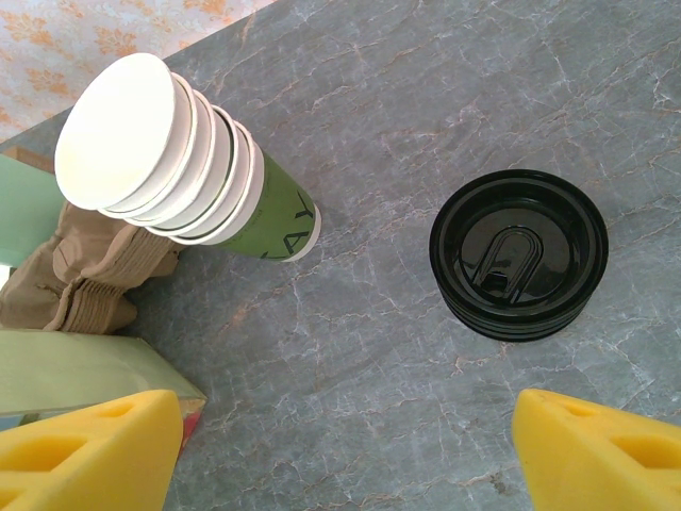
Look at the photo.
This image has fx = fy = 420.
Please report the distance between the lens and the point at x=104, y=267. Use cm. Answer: It's roughly 33.7 centimeters from the lens.
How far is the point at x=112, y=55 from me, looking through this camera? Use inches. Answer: Somewhere near 20.8 inches.
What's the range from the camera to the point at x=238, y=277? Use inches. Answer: 14.9 inches, roughly.
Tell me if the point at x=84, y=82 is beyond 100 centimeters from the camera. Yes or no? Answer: No.
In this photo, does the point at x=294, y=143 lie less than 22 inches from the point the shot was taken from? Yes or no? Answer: Yes.
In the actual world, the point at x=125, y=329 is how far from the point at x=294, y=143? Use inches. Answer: They're about 10.2 inches apart.
